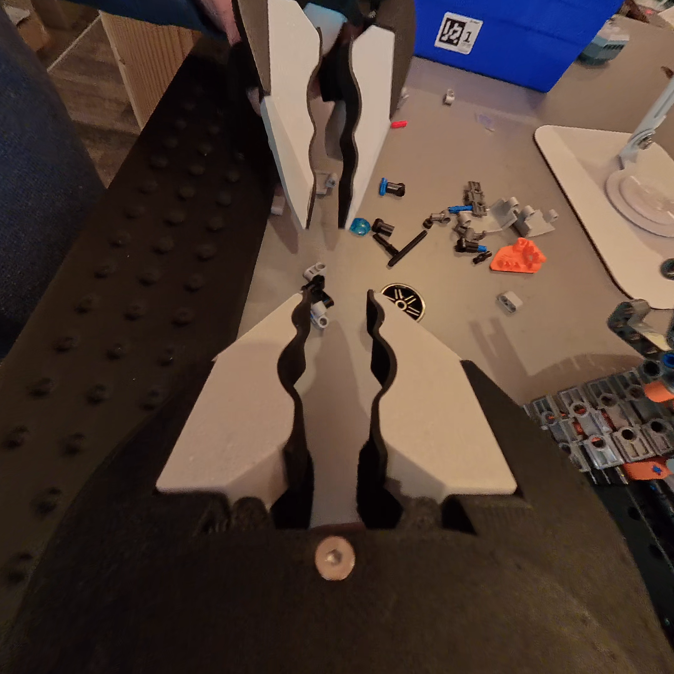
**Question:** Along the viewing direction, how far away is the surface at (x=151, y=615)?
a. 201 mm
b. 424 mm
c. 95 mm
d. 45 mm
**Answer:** d

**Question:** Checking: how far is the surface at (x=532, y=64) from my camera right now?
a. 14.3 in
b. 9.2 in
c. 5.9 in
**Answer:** a

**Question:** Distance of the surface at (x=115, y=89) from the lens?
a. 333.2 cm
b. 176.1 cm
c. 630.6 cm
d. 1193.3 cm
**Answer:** b

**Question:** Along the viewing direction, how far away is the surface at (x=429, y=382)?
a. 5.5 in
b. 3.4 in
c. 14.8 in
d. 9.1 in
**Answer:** b

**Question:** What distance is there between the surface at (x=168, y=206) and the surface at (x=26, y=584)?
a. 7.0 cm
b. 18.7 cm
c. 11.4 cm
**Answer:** b

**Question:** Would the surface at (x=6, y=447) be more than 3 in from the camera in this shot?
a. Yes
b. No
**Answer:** a

